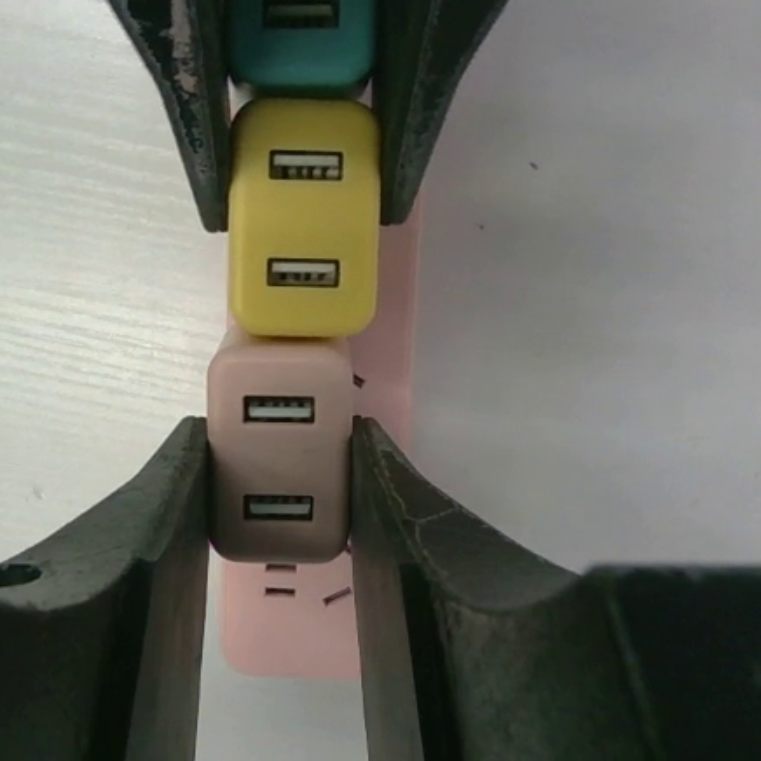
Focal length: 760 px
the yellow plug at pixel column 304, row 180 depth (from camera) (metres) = 0.126
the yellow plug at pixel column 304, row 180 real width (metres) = 0.025
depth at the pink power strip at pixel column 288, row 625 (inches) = 7.3
